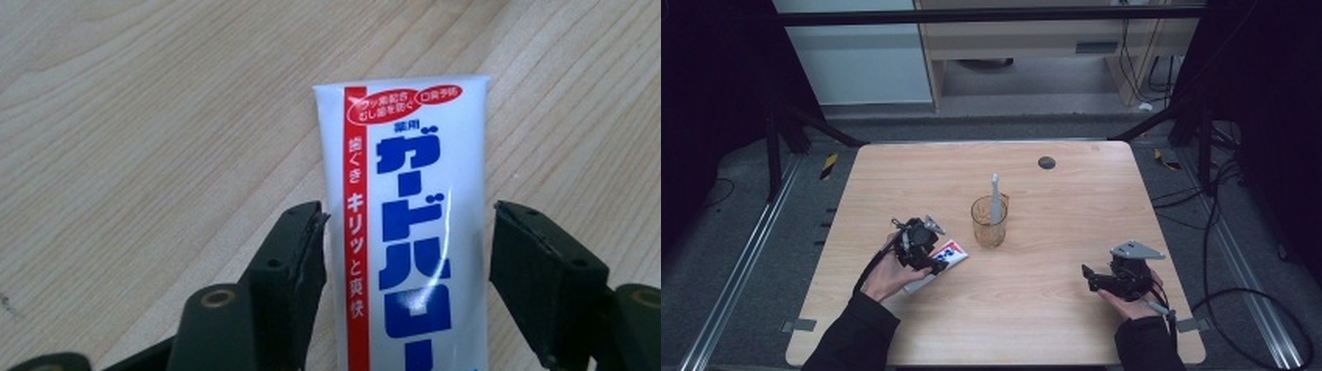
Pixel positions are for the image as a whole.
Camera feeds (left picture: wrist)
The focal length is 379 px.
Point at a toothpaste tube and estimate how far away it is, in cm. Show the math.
Position in the image: (401, 253)
Endpoints: (333, 247), (482, 245)
Apparent span = sqrt((482 - 333)^2 + (247 - 245)^2) = 149 px
Physical span ≈ 4.3 cm
Depth = focal length * physical span / apparent span = 379 * 4.3 / 149 = 10.9 cm
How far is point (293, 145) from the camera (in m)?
0.140
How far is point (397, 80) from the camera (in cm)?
13.0
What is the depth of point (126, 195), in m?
0.140
